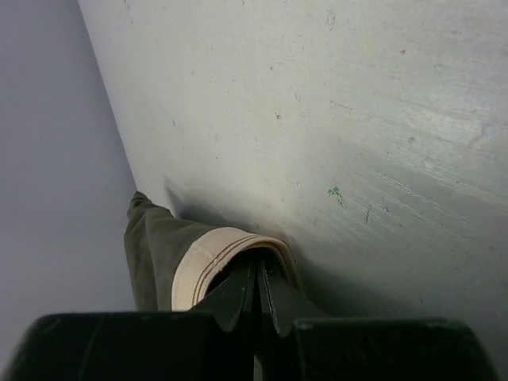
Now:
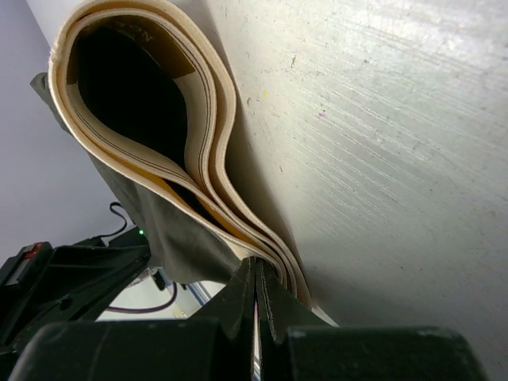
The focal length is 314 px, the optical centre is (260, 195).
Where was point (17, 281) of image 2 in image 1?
out of view
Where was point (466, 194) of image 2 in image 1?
out of view
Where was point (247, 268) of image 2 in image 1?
on the gripper
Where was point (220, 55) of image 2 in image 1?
hidden
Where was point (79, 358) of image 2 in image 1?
on the gripper
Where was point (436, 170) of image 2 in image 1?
out of view
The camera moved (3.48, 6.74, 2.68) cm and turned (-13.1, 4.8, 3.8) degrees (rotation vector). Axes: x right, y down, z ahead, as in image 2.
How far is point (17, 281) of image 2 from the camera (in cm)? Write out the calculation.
Match in image 1: out of view, so can't triangulate
Estimated depth ≈ 21.7 cm
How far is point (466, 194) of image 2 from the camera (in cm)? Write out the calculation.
Match in image 1: out of view, so can't triangulate
Estimated depth ≈ 5.5 cm
